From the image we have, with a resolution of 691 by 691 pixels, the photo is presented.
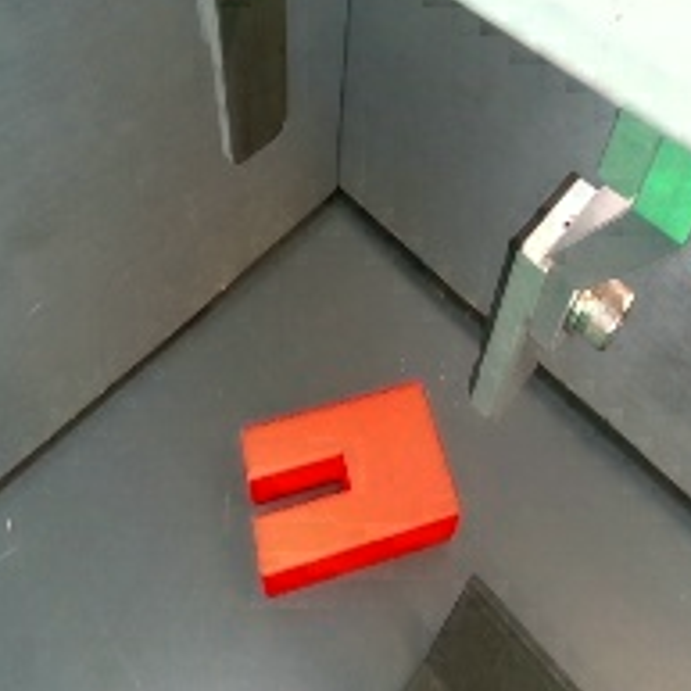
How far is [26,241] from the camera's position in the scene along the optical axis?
29.8cm

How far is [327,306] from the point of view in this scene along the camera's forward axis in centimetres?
36.9

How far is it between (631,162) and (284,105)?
11.1 cm

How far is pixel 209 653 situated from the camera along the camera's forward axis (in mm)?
266

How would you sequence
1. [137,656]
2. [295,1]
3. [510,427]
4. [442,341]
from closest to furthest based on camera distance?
[137,656], [510,427], [442,341], [295,1]

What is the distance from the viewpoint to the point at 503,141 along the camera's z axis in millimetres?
354

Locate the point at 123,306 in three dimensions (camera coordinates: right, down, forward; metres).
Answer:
(-0.132, -0.018, 0.328)

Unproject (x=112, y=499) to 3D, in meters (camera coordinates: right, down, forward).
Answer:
(-0.127, 0.063, 0.301)

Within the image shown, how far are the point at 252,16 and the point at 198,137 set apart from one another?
8.10 inches

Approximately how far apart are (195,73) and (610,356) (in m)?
0.278

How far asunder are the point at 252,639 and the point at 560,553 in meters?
0.162

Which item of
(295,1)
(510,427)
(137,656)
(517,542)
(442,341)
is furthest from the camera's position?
(295,1)

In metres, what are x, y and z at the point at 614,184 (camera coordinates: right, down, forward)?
(0.049, -0.022, 0.105)

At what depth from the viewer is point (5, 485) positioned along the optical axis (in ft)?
0.990

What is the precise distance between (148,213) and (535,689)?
27.8 centimetres

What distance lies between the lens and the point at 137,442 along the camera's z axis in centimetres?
31.7

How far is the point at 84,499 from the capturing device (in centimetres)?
30.0

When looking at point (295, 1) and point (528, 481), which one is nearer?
point (528, 481)

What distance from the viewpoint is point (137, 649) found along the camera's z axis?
0.265 meters

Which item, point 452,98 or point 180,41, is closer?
point 180,41

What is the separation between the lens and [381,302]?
14.65 inches

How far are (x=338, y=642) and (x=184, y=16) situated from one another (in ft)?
0.939
